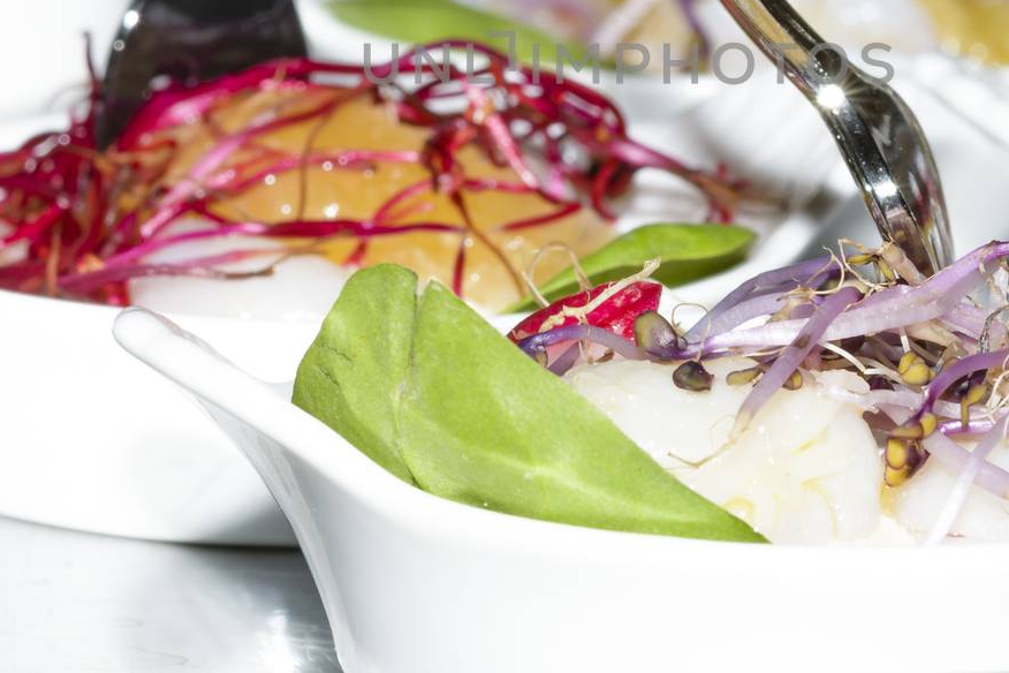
What's the depth of the white fish piece at (x=844, y=466) in this frame, in m? No need to be exact.
Answer:
Approx. 0.21 metres
How far is the appetizer portion at (x=824, y=402) from me, looking through this camera, in m? No need to be exact.
Answer:
Approx. 0.22 metres
Now find how far the spot at (x=207, y=95) is from the green vegetable slice at (x=485, y=415). Report lengths in m. No need to be exact.
Answer:
Approx. 0.08 metres
Can you tell how far the spot at (x=207, y=95) is from the camera, in m? No need to be exact.
Answer:
Approx. 0.28 metres
How far does the green vegetable slice at (x=485, y=415) lie from the point of view of this shot, in m? No need to be exact.
Answer:
Approx. 0.21 metres
Checking: how far is the spot at (x=865, y=364) from my camera right now, in m? No need to be exact.
Answer:
Approx. 0.22 metres
Where along the depth axis is the spot at (x=500, y=428), counting from the camera, in m? No need to be exact.
Answer:
Approx. 0.21 metres
